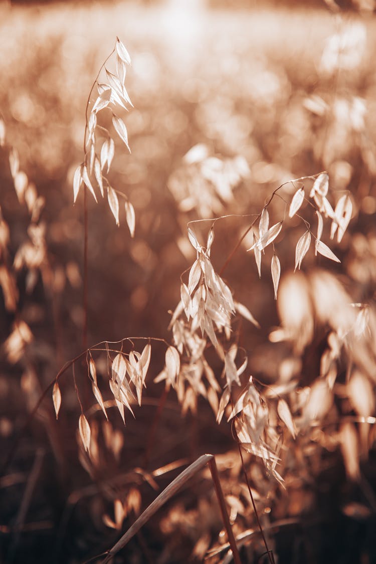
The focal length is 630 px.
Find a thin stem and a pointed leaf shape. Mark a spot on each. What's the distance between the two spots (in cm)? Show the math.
Thin stem: at (85, 269), depth ≈ 32.6 cm
Pointed leaf shape: at (344, 217), depth ≈ 29.6 cm
Offset in the image plane ≈ 12.9 cm
Depth offset = 32.6 − 29.6 = 3.0 cm
Straight-line distance = √(offset in the image plane² + depth offset²) = √(12.9² + 3.0²) = 13.2 cm
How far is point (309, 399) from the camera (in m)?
0.364
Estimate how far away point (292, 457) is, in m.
0.384
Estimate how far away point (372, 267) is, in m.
0.408
